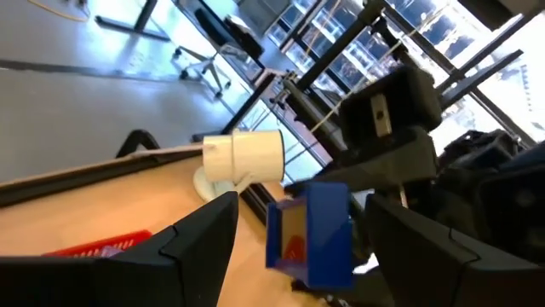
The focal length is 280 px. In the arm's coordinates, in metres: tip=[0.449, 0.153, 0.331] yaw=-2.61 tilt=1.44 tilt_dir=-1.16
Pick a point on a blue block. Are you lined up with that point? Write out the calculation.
Blue block: pixel (311, 232)
Where the gripper would land if lowered vertically: (298, 205)
Gap right in the image ≈ -0.001 m
Gap up in the image ≈ -0.018 m
Image right, in the arm's axes = (cos(yaw), sin(yaw)) = (cos(-2.61), sin(-2.61)) = (-0.862, -0.507)
Image up, in the arm's axes = (-sin(yaw), cos(yaw)) = (0.507, -0.862)
Move = gap right · image right + gap up · image up = -0.001 · (-0.862, -0.507) + (-0.018) · (0.507, -0.862) = (-0.008, 0.016) m
Target = tip + move = (0.449, 0.153) + (-0.008, 0.016) = (0.441, 0.169) m
Length of the move = √((-0.008)² + 0.016²) = 0.018 m
Lined up (within 0.02 m)? 0.018 < 0.02, so yes
